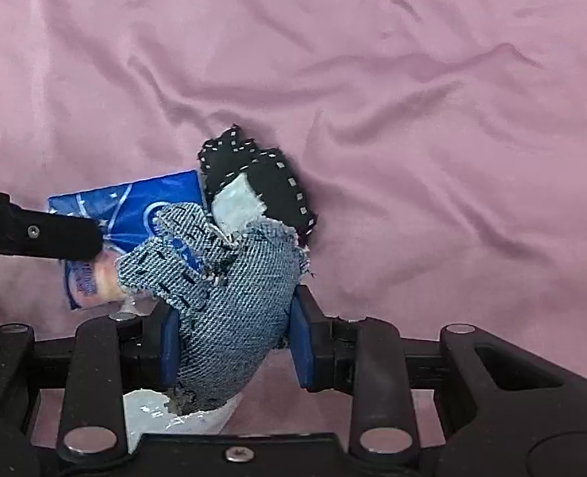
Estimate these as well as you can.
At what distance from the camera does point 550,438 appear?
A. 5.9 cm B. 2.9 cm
A
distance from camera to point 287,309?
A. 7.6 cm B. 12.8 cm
B
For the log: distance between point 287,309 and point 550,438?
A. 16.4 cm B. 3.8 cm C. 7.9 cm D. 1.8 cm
C
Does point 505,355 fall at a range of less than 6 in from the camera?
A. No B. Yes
B
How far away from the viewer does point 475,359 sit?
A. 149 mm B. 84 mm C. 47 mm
B
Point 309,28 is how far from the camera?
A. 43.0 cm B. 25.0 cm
B
